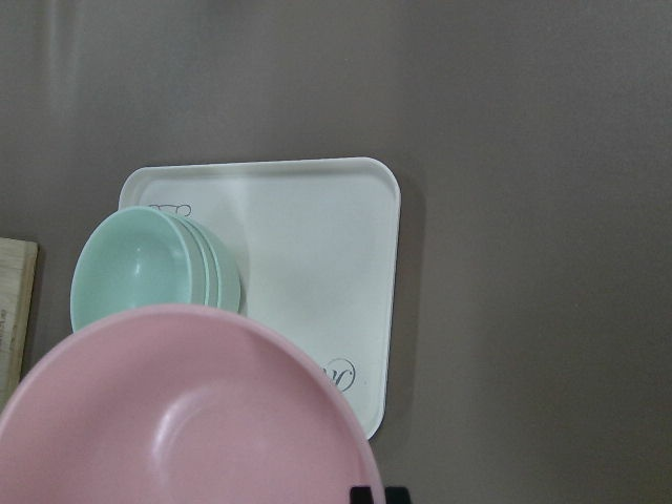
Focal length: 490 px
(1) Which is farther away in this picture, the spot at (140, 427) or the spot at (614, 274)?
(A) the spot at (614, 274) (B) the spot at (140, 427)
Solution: (A) the spot at (614, 274)
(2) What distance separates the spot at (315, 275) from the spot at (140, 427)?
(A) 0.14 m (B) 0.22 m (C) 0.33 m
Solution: (B) 0.22 m
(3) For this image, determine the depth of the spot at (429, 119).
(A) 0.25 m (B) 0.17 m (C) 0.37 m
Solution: (C) 0.37 m
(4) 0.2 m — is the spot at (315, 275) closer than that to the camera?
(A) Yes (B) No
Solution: (B) No
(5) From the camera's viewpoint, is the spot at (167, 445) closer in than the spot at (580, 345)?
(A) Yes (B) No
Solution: (A) Yes
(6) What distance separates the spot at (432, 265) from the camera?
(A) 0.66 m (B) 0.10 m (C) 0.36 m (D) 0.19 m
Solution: (C) 0.36 m
